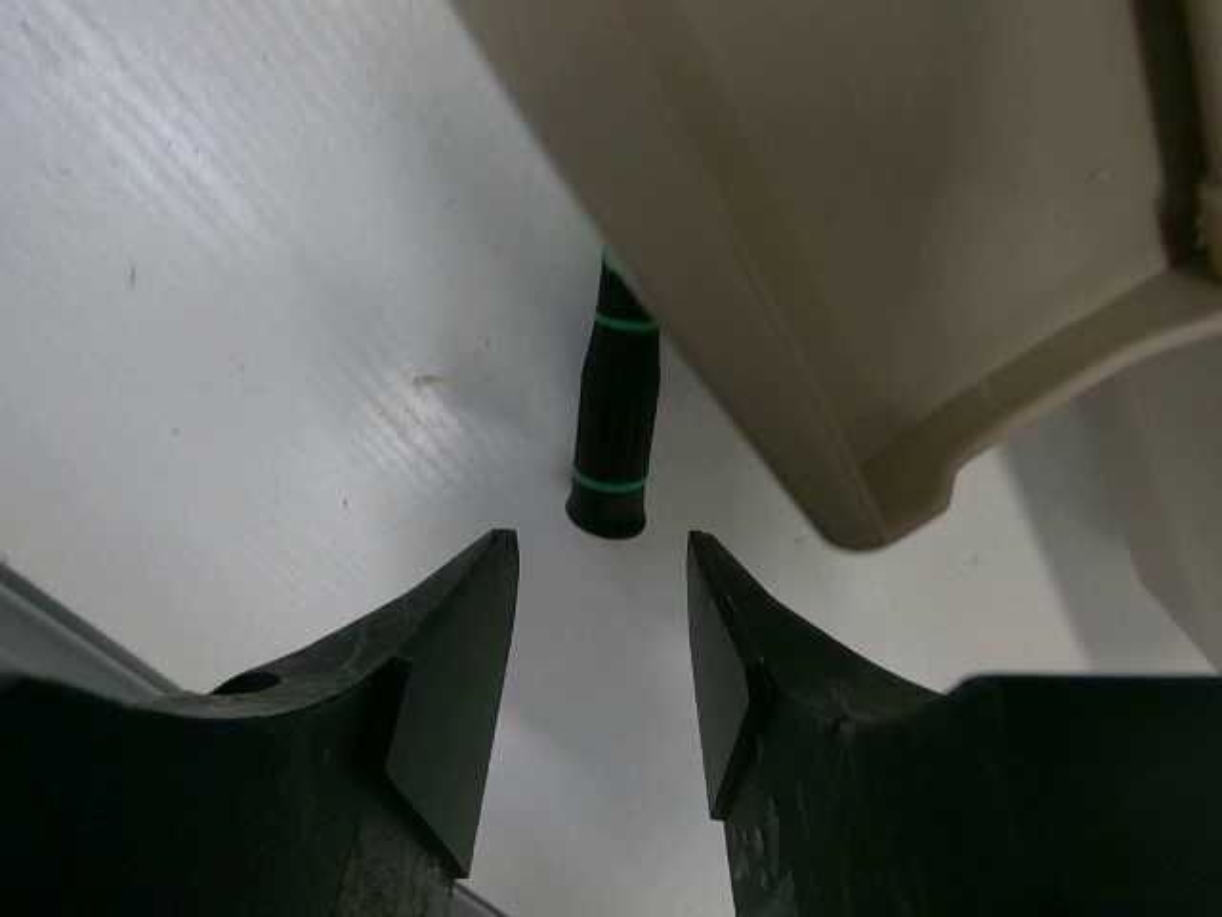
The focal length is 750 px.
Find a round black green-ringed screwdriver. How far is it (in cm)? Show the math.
Pixel: (617, 411)
Edges: (582, 394), (656, 402)
Apparent size = √((656 - 582)² + (402 - 394)²) = 74 px
Actual size ≈ 1.6 cm
Distance = focal length × actual size / apparent size = 750 × 1.6 / 74 = 16.2 cm
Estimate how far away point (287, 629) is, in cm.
18.9
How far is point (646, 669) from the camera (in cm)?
21.0
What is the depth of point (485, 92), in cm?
13.2
